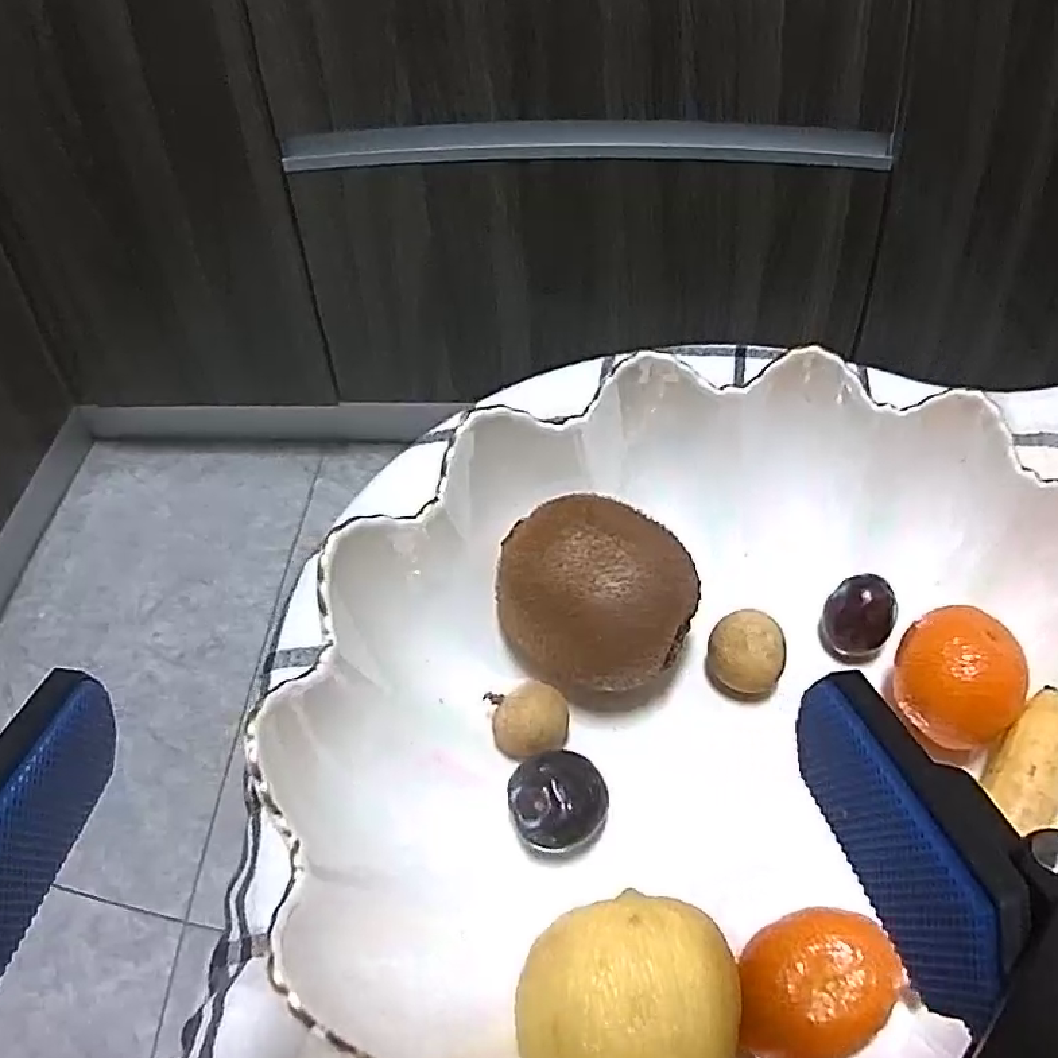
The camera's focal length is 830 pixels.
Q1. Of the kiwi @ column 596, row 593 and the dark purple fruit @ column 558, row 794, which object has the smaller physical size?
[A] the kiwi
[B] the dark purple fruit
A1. B

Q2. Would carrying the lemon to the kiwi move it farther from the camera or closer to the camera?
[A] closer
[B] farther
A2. B

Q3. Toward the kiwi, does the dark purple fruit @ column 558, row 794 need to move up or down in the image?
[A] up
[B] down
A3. A

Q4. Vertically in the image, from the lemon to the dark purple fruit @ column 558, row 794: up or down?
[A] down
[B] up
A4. B

